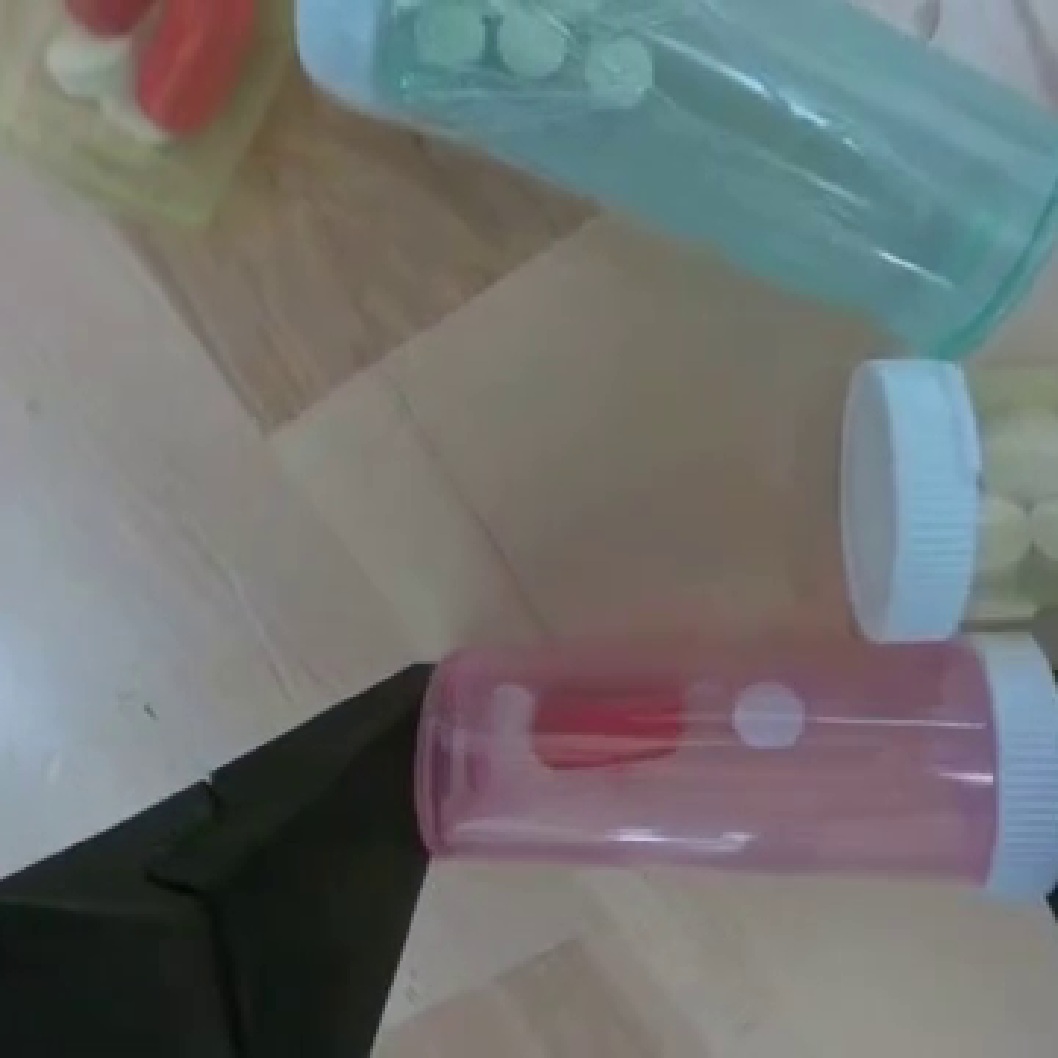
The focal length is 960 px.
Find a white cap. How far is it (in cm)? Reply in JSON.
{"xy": [912, 445], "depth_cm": 8.0}
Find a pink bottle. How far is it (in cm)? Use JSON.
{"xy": [853, 759], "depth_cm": 9.1}
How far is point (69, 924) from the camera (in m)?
0.046
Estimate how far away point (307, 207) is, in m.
0.100
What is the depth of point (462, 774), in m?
0.094
